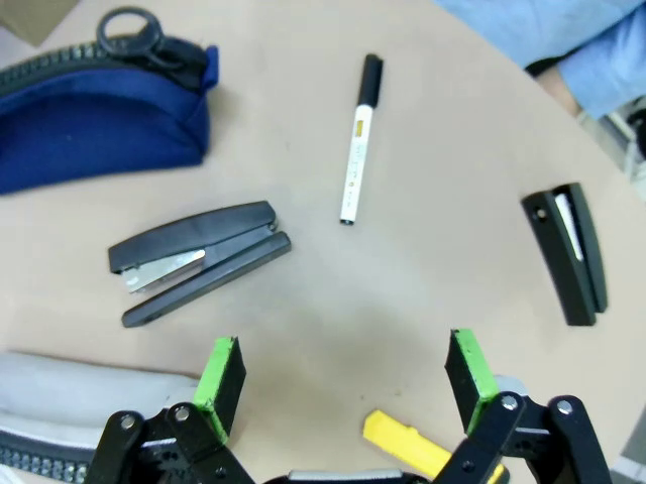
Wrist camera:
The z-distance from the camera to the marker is 25.6 centimetres.
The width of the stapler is 5.0 centimetres.
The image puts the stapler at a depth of 22.5 centimetres.
